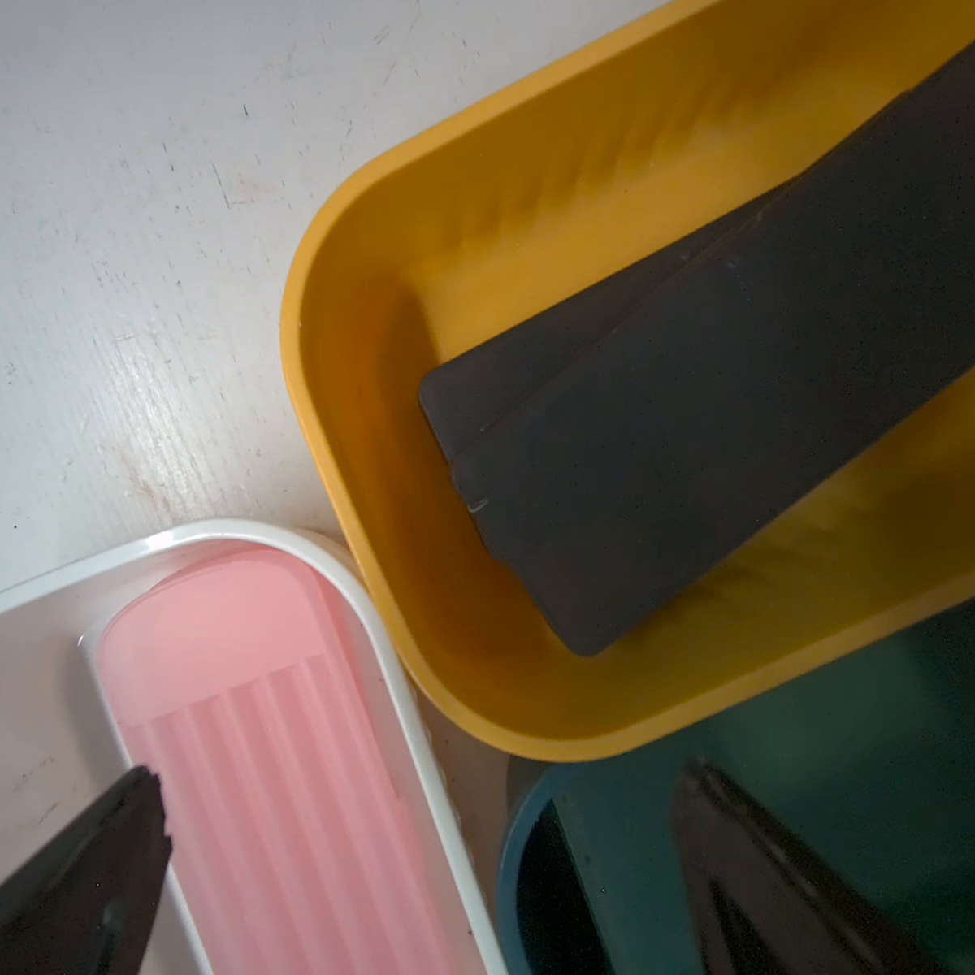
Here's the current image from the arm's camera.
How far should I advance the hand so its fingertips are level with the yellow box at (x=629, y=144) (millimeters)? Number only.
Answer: 157
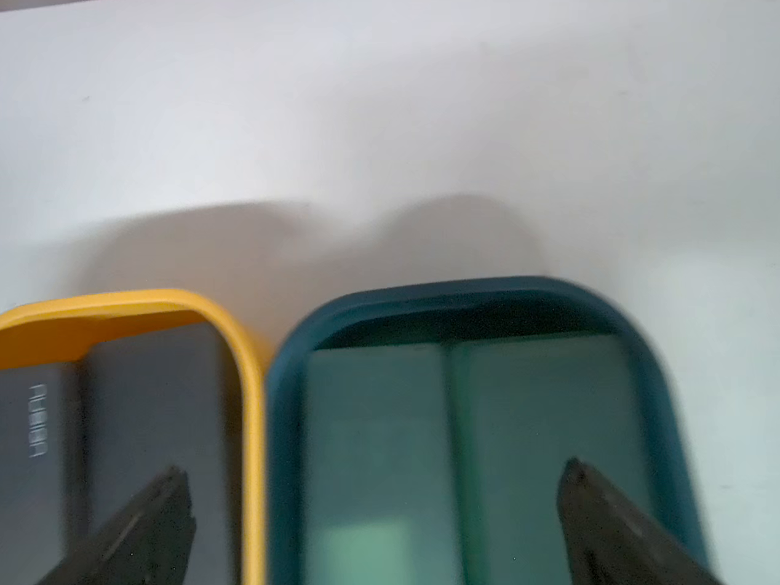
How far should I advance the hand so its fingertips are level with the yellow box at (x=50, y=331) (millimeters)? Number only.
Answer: 106
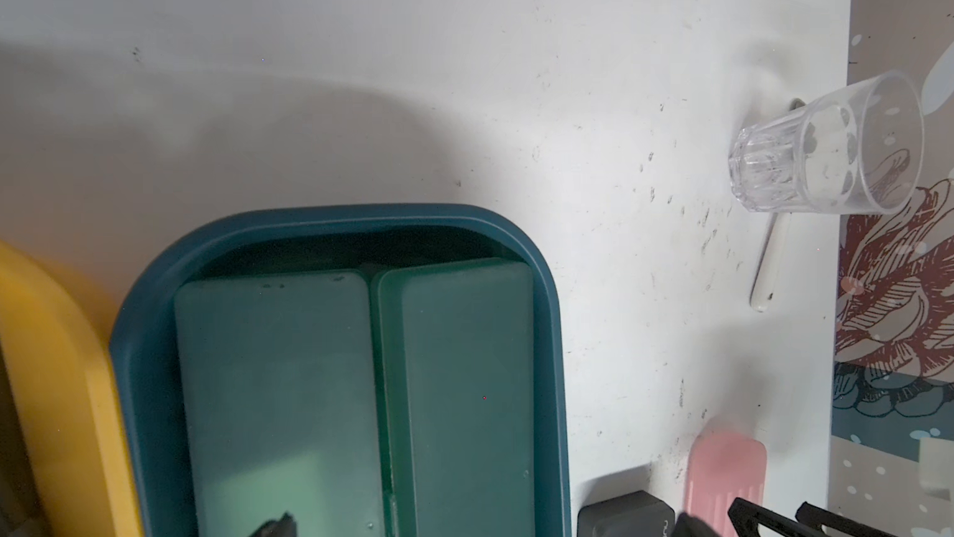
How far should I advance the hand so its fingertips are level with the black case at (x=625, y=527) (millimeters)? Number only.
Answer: 124
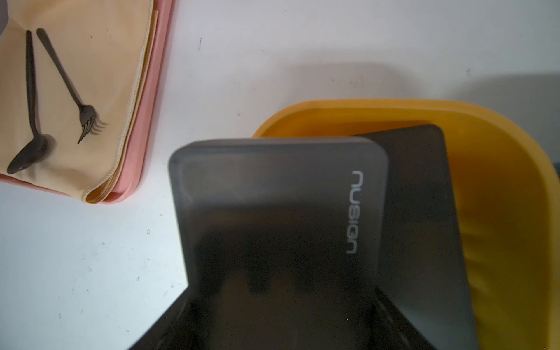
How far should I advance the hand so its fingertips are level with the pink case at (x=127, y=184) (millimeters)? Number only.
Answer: 120
